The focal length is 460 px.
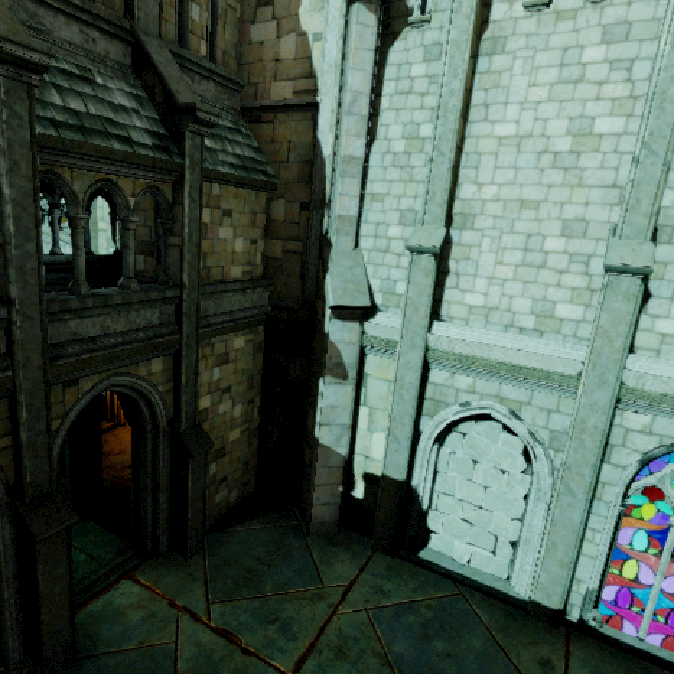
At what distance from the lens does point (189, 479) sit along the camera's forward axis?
31.0 ft

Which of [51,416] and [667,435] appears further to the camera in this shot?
[667,435]

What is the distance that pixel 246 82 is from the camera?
36.9 feet

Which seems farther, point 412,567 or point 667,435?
point 412,567

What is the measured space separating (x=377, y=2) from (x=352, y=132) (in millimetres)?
2463

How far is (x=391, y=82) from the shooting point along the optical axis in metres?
9.91

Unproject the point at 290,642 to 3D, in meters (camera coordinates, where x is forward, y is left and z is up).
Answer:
(8.36, 0.87, -5.56)

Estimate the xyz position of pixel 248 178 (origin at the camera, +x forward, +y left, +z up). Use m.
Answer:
(10.05, 1.97, 3.50)

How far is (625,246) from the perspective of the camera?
813 centimetres

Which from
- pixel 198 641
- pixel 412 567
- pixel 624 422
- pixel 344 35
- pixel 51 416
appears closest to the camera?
pixel 51 416

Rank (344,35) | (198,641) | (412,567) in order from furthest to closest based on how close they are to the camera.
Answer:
(412,567), (344,35), (198,641)

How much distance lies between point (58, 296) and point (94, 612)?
6020 mm

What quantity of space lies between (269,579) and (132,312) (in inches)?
247

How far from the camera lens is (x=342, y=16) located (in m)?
9.36

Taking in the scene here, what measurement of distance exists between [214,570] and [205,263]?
6597mm

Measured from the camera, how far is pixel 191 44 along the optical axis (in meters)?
9.62

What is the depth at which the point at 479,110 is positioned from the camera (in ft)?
30.3

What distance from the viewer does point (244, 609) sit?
8926mm

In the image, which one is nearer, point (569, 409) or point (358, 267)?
point (569, 409)

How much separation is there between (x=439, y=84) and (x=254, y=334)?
6.63 metres

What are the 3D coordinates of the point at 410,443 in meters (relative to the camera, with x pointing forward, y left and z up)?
(10.23, -1.56, -2.33)

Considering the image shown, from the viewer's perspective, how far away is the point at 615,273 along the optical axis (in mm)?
8096

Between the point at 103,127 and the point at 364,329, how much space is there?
20.7ft
